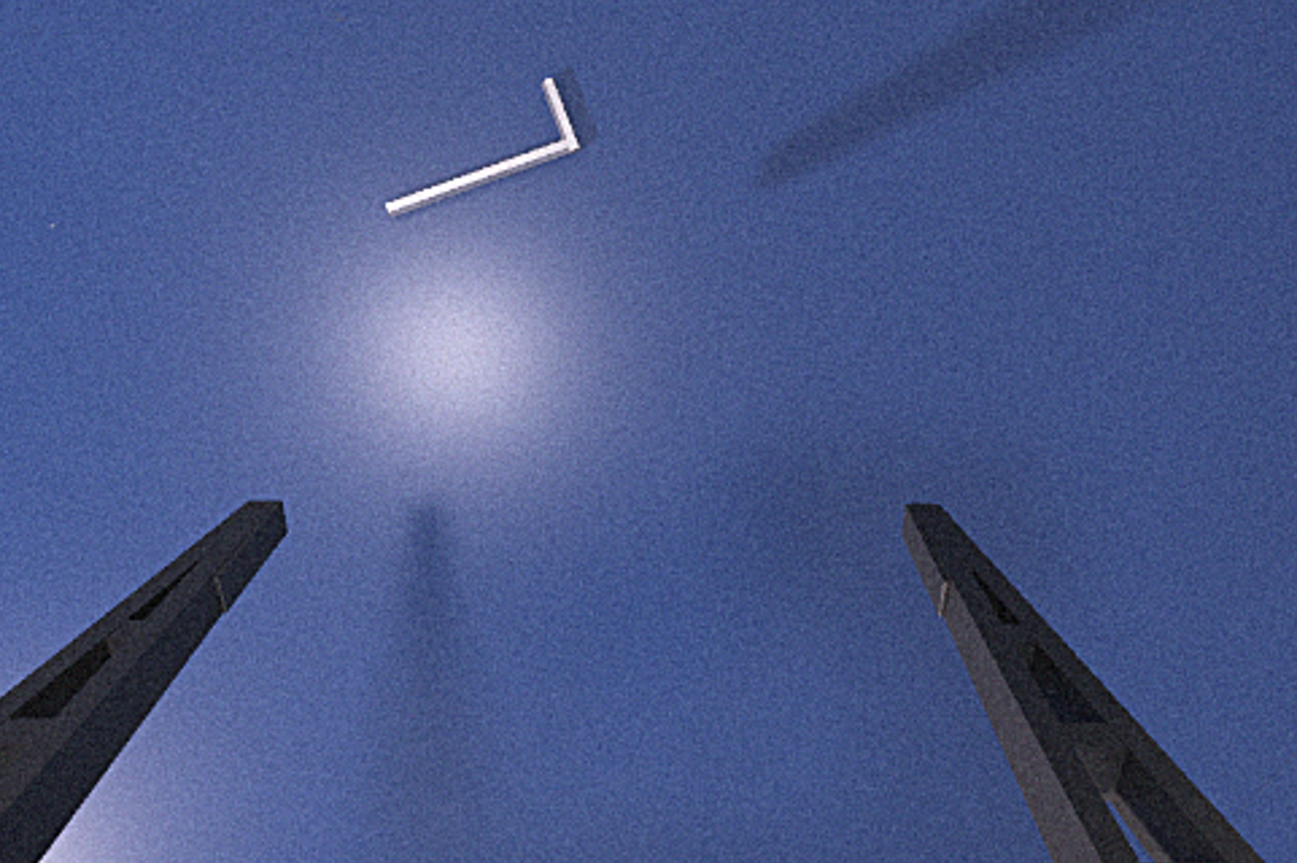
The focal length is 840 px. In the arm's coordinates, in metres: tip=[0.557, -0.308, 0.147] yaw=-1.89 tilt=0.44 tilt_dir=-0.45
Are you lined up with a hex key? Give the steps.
Hex key: at (502, 165)
Where the gripper would land: (601, 483)
Error right in the picture ≈ -0.020 m
Error up in the picture ≈ 0.064 m
Picture right, in the arm's axes = (cos(yaw), sin(yaw)) = (cos(-1.89), sin(-1.89)) = (-0.314, -0.949)
Picture up, in the arm's axes = (-sin(yaw), cos(yaw)) = (0.949, -0.314)
Move = error right × picture right + error up × picture up = -0.020 × (-0.314, -0.949) + 0.064 × (0.949, -0.314) = (0.067, -0.001) m
Goal = tip + move = (0.557, -0.308) + (0.067, -0.001) = (0.624, -0.309) m
Length of the move = √(0.067² + (-0.001)²) = 0.067 m
Lined up (within 0.02 m)? 0.067 ≥ 0.02, so no
